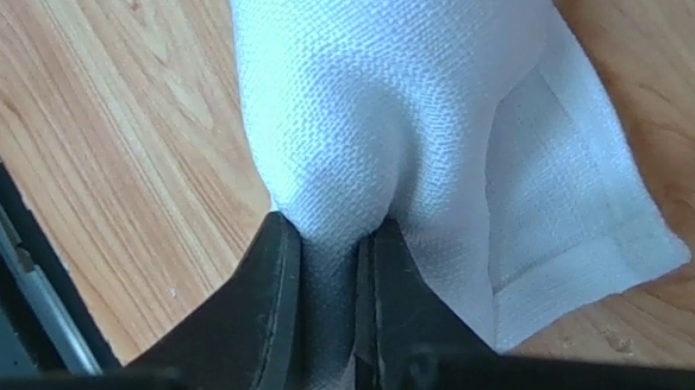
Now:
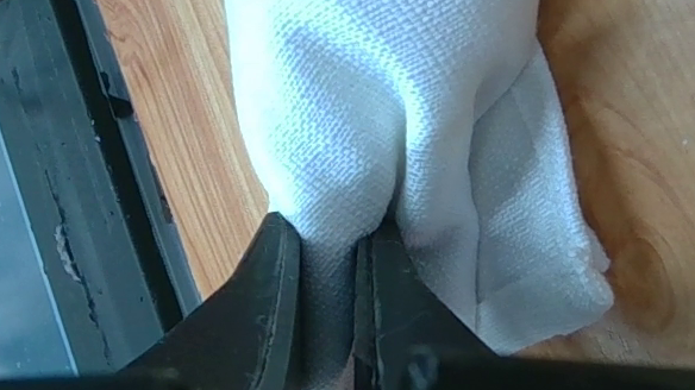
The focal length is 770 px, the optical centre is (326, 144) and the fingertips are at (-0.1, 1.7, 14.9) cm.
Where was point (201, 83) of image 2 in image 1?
[106, 110]
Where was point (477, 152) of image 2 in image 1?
[498, 138]
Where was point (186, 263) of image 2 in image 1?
[68, 316]
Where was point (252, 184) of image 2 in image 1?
[204, 204]
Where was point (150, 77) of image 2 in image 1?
[22, 111]
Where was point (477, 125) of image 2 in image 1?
[499, 109]
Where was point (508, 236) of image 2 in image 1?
[541, 215]
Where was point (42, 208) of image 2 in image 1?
out of view
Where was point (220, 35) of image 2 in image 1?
[136, 54]
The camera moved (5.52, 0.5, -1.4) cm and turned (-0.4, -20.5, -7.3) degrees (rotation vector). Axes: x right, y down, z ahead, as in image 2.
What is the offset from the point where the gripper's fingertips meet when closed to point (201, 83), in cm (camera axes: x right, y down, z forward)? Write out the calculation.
Same point in image 1: (106, 110)
Lens distortion: small
Corrected for the turn = (106, 110) rotated by (0.4, 20.5, 7.3) degrees = (393, 96)
Parallax in x = 393 - 201 = 192 px
Pixels from centre = 393 - 326 = 67 px
Depth = (focal length × move right - pixels from centre × move ahead) / parallax = (770 × 5.52 - 67 × (-1.4)) / 192 = (4250.4 - (-93.8)) / 192 = 4344.2 / 192 = 22.6 cm
Right of the camera = (x - centre x) × depth / focal length = (201 - 326) × 22.6 / 770 = -3.7 cm
Down from the camera = (y - centre y) × depth / focal length = (83 - 144) × 22.6 / 770 = -1.8 cm
From the fingertips = (right, down, depth) - fingertips = (-3.7, -1.8, 22.6) - (-0.1, 1.7, 14.9) = (-3.6, -3.5, 7.7) cm
Would the fingertips close on that exact spot? no
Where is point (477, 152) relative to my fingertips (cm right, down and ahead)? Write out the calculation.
Same point in image 1: (498, 138)
Lens distortion: small
Corrected for the turn = (498, 138) rotated by (0.4, 20.5, 7.3) degrees = (827, 176)
Parallax in x = 827 - 477 = 350 px
Pixels from centre = 827 - 326 = 501 px
Depth = (focal length × move right - pixels from centre × move ahead) / parallax = (770 × 5.52 - 501 × (-1.4)) / 350 = (4250.4 - (-701.4)) / 350 = 4951.8 / 350 = 14.1 cm
Right of the camera = (x - centre x) × depth / focal length = (477 - 326) × 14.1 / 770 = 2.8 cm
Down from the camera = (y - centre y) × depth / focal length = (152 - 144) × 14.1 / 770 = 0.1 cm
From the fingertips = (right, down, depth) - fingertips = (2.8, 0.1, 14.1) - (-0.1, 1.7, 14.9) = (2.9, -1.6, -0.8) cm
Would the fingertips close on that exact spot? maybe
